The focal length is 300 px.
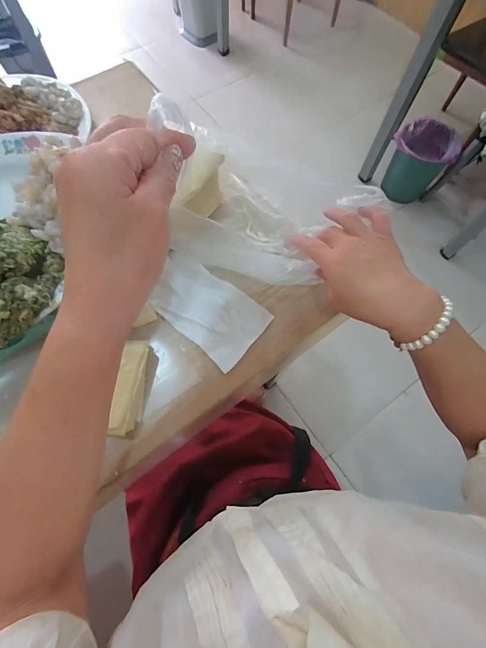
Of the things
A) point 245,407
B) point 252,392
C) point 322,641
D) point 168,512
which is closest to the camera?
point 322,641

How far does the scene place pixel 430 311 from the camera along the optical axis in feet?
0.876

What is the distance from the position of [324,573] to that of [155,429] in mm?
207

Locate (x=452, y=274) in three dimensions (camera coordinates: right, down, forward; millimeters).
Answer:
(913, -216, 1304)

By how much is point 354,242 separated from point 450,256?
4.162 ft

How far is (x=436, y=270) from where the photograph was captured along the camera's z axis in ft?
4.453

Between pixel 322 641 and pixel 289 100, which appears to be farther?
pixel 289 100

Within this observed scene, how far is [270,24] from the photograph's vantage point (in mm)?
1877

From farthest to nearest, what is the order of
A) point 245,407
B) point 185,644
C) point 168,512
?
point 245,407 > point 168,512 > point 185,644

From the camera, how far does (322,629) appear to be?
0.162 m

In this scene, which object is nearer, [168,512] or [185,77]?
[168,512]

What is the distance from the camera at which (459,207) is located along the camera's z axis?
1.426 metres

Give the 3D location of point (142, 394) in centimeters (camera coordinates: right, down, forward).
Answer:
(-11.5, 8.1, 34.0)

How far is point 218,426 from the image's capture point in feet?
1.726

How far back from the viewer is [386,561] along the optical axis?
201 mm

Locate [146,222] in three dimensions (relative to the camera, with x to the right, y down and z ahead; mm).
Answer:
(-52, -55, 162)

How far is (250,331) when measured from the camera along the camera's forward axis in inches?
14.41

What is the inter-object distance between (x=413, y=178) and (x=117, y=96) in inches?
49.01

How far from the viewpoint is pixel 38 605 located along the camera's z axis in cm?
18.3

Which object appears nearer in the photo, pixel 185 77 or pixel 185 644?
pixel 185 644

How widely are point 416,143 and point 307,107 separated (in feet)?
1.989

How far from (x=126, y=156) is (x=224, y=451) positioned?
1.491 feet

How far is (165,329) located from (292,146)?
1.668 m
